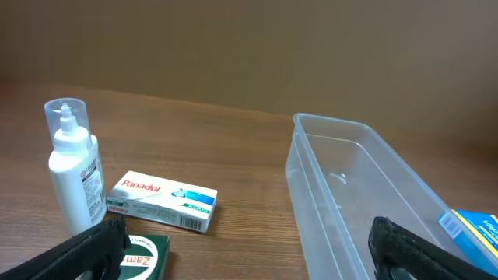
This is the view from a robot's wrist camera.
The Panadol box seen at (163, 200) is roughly five centimetres across.
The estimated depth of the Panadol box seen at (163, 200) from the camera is twenty-nine centimetres.
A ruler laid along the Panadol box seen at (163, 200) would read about twelve centimetres.
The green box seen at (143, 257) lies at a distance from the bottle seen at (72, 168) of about ten centimetres.
